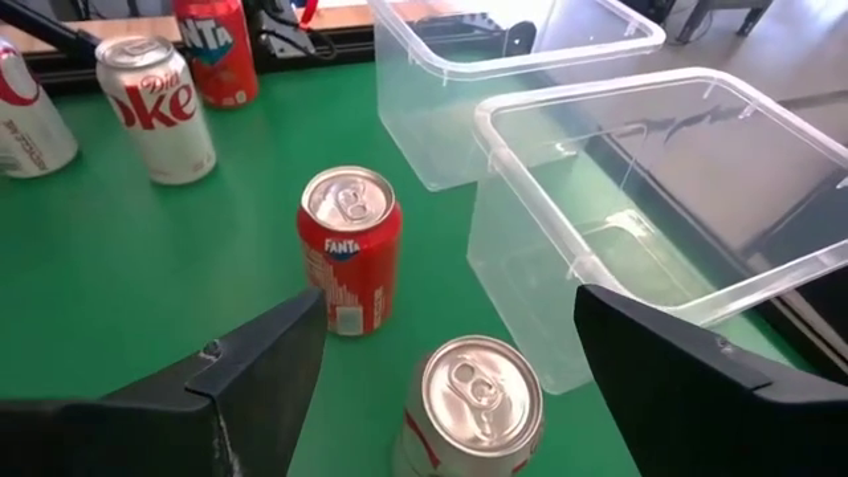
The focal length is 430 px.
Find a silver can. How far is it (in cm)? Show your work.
Position in the image: (484, 396)
Endpoints: (406, 406), (542, 406)
Apparent size = 542 - 406 = 136 px
True size ~ 6.1 cm
Depth = focal length * true size / apparent size = 430 * 6.1 / 136 = 19.3 cm
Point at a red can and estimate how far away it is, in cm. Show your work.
Position in the image: (347, 245)
Endpoints: (302, 251), (399, 251)
Apparent size = 399 - 302 = 97 px
True size ~ 5.9 cm
Depth = focal length * true size / apparent size = 430 * 5.9 / 97 = 26.2 cm
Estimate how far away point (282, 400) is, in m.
0.080
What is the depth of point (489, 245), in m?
0.338
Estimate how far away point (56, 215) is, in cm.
37.2
